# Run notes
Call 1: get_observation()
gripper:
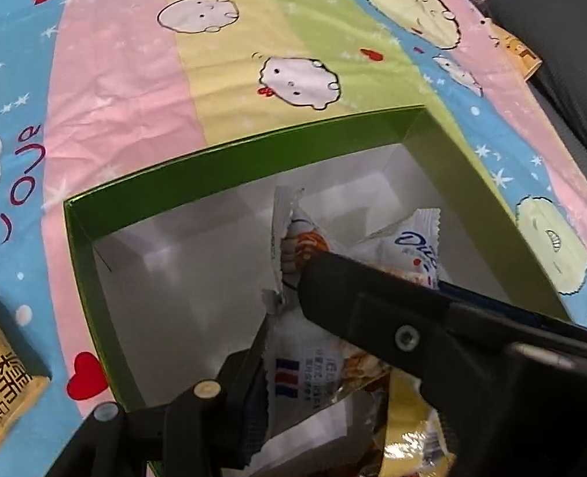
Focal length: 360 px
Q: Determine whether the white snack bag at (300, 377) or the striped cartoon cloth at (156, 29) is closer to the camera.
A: the white snack bag
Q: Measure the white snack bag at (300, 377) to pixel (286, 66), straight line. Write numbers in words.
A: twenty-six centimetres
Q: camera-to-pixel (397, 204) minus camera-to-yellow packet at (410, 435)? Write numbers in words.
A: thirteen centimetres
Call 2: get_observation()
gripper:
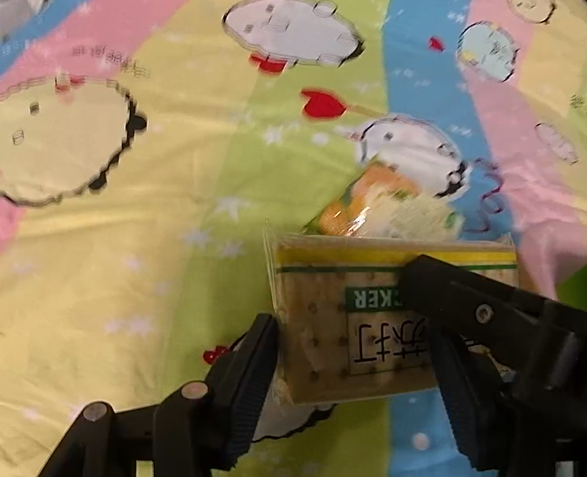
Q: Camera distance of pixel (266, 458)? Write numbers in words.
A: fifteen centimetres
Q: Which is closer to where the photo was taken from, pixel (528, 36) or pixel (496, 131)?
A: pixel (496, 131)
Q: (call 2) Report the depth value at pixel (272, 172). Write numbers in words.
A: twenty-four centimetres
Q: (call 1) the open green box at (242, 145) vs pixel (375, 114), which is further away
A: pixel (375, 114)
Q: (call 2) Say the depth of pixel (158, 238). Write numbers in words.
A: twenty centimetres
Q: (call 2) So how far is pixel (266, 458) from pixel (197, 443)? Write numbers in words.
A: eleven centimetres
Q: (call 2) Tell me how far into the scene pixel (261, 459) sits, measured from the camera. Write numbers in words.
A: fifteen centimetres
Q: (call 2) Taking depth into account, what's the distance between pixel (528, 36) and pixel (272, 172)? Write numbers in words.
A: fifty centimetres
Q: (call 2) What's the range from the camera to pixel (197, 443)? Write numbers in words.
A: six centimetres
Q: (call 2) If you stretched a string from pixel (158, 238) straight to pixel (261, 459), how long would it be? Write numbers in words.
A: thirteen centimetres
